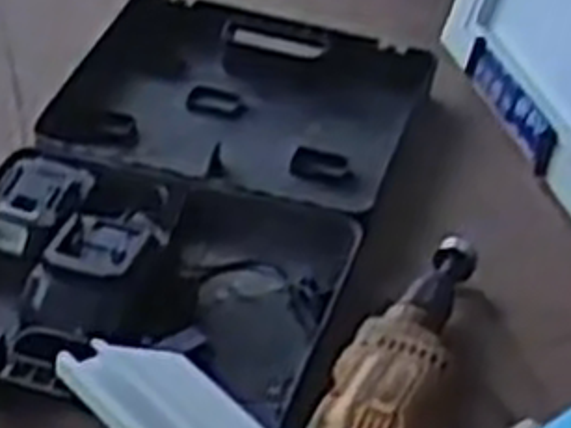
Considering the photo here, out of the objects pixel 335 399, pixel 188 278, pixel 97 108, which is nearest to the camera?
pixel 335 399

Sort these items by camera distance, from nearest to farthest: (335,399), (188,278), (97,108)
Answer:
(335,399), (188,278), (97,108)

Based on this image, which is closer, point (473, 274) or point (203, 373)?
point (203, 373)

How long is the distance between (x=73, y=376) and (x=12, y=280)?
0.550 feet

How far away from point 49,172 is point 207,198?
0.138 m

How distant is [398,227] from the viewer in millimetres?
1177

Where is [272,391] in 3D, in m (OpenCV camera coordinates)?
(-0.010, 0.132, 1.051)

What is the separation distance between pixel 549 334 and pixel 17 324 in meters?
0.409

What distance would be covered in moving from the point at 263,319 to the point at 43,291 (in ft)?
0.571

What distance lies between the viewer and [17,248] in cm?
113.2

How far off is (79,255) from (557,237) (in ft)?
1.314

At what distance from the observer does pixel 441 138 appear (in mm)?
1293

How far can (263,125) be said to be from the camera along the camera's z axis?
4.272 ft

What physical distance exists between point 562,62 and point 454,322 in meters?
0.511

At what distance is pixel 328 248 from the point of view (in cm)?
115.1

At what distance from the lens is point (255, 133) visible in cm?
128.7

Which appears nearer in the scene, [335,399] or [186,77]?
[335,399]

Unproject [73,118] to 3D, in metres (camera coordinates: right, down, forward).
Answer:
(-0.193, -0.087, 1.274)

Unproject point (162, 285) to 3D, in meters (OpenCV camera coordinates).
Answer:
(-0.097, 0.057, 1.118)

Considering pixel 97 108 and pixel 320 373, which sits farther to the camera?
pixel 97 108

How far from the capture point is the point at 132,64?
136.5 cm

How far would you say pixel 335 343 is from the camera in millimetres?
1047

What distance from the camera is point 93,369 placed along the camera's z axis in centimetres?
98.5
